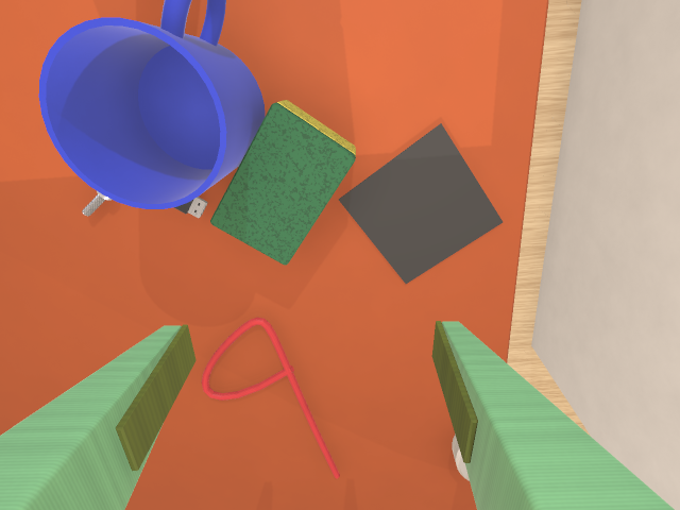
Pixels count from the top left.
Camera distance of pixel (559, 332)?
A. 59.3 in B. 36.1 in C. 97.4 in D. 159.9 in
B. 36.1 in

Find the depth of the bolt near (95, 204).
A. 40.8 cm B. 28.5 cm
B. 28.5 cm

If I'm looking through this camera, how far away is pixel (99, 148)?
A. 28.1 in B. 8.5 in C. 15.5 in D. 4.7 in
B. 8.5 in

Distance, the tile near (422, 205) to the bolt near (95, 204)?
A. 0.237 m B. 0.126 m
A. 0.237 m

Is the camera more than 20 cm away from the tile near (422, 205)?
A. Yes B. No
A. Yes

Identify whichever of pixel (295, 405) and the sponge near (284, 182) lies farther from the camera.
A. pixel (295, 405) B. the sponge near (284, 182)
A. pixel (295, 405)

